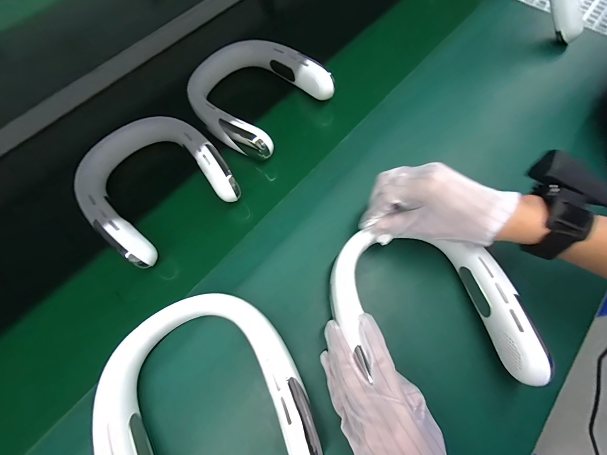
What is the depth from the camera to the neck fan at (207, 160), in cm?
39.1
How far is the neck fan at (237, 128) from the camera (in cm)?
45.6
